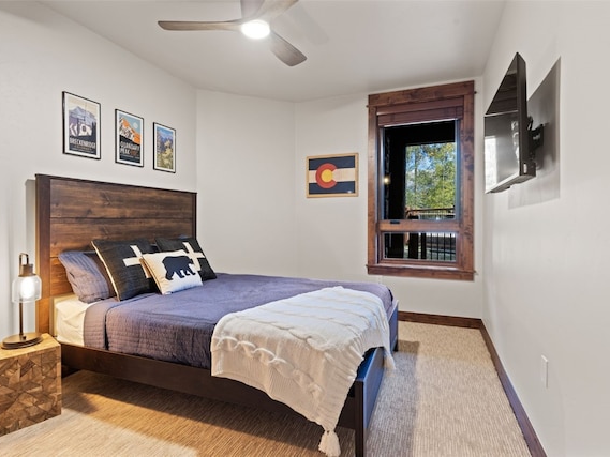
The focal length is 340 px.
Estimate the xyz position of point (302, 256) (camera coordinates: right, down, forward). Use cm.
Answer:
(-3, 38, 465)

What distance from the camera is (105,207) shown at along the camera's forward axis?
114 inches

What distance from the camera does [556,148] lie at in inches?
59.4

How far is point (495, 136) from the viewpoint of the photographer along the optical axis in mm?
2165

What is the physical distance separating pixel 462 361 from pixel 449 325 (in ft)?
3.53

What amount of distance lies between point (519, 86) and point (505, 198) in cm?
103

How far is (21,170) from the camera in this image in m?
2.32

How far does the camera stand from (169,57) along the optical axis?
10.9 feet

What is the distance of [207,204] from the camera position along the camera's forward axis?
414 cm

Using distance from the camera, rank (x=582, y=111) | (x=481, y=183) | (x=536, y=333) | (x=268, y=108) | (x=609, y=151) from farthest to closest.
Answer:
(x=268, y=108) → (x=481, y=183) → (x=536, y=333) → (x=582, y=111) → (x=609, y=151)

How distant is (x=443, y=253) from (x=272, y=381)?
121 inches

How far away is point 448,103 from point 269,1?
2667 mm

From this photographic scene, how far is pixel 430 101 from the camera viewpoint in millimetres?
4014

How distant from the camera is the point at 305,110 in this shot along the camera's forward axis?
4593mm

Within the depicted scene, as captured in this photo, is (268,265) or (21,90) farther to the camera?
(268,265)

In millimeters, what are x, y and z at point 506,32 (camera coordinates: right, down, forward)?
(1473, -1437, 2552)

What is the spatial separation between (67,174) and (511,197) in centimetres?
327

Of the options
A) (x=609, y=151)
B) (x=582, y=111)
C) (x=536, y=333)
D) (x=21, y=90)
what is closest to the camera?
(x=609, y=151)

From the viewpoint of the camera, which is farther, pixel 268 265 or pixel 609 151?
pixel 268 265

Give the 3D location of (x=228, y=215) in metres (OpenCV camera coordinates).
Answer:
(-0.96, -0.16, 4.26)

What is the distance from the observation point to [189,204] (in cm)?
387

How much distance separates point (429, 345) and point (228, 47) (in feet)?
11.0

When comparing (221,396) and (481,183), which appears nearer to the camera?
(221,396)
